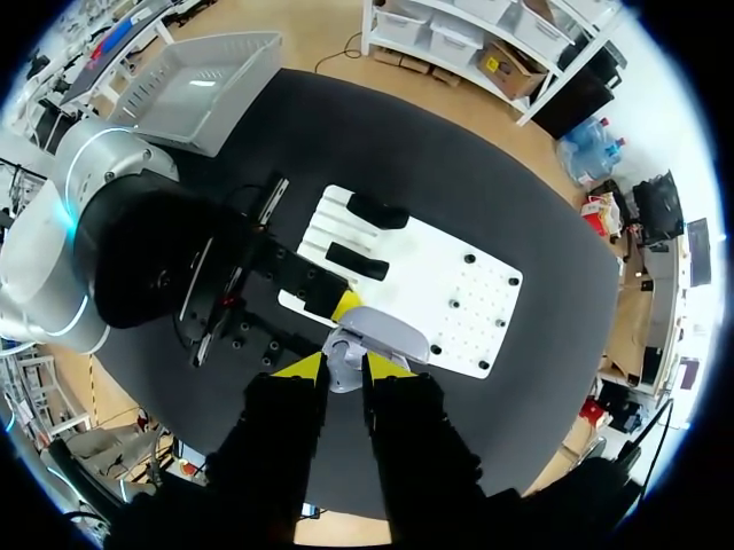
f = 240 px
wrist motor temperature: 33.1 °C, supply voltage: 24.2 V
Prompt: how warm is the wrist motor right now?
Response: the wrist motor is at 33.1 °C.

Prompt: i need the depth for the raised lid at pixel [390, 334]
Measure in centimetres.
Response: 10.8 centimeters.

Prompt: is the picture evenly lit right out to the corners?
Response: no, the middle is bright and clear but the corners go dark from the fisheye lens.

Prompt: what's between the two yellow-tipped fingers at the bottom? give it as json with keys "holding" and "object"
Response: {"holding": true, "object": "small pale grey rounded object"}

Prompt: Tell me the distance between the camera and the spot at pixel [341, 364]. Measure in centimetres.
Response: 11.5 centimeters.

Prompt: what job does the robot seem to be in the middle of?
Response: it seems to be handling a small pale case-like object with its grippers over a dark table.

